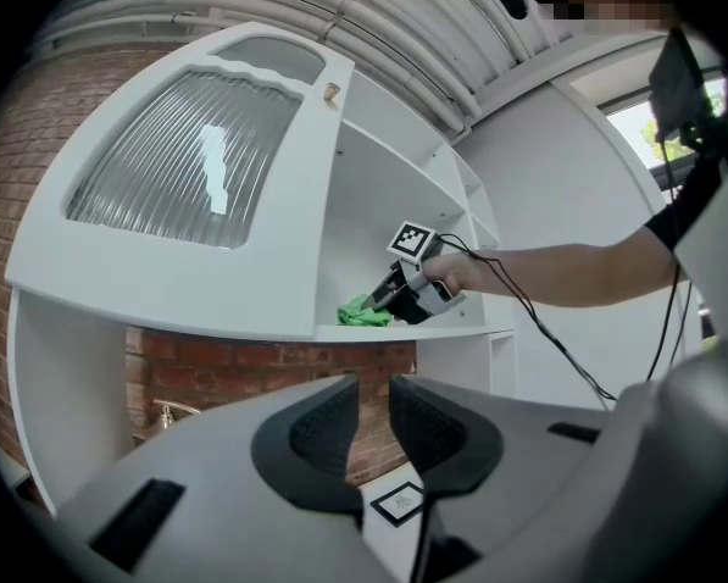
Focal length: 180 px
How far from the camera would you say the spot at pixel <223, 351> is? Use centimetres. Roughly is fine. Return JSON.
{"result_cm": 34}
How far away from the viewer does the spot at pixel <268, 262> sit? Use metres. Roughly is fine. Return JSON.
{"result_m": 0.13}
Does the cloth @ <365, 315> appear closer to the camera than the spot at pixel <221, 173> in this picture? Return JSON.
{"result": false}
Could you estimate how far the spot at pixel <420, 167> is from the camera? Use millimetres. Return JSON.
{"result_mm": 601}
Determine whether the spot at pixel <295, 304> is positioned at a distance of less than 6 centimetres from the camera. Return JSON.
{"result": false}
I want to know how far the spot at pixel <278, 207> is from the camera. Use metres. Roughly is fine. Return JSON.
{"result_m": 0.14}
